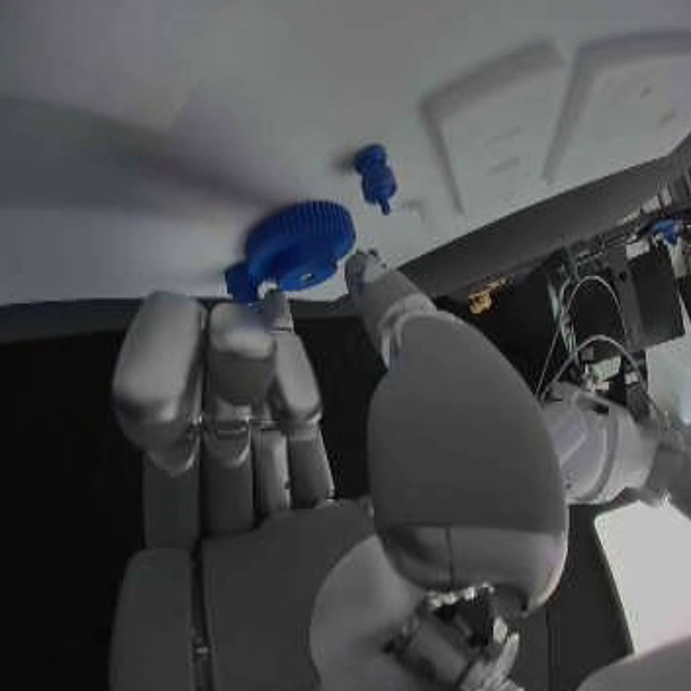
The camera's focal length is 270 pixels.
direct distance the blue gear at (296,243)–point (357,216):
41mm
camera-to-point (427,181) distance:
125mm
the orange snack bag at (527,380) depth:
Orange snack bag not found
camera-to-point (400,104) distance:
74mm
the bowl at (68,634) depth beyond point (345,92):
Not in the image
